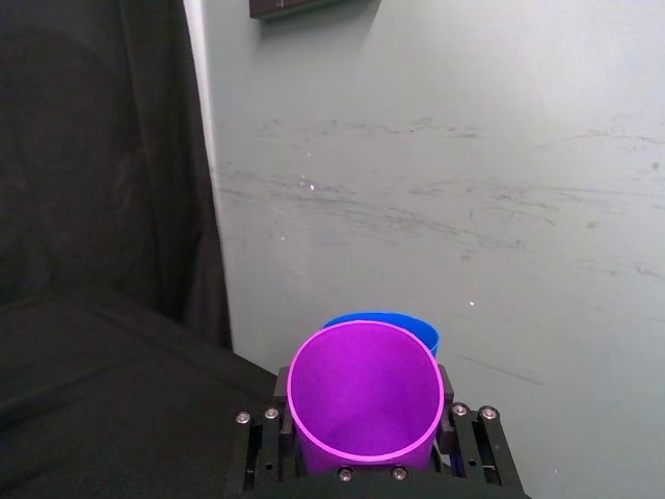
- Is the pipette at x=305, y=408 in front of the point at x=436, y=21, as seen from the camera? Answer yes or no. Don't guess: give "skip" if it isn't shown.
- skip
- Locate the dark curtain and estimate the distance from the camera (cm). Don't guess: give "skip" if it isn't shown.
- x=103, y=157, 77.2 cm
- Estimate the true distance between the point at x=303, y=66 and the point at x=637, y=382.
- 67.8 cm
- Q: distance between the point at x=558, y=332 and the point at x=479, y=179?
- 22.6 cm
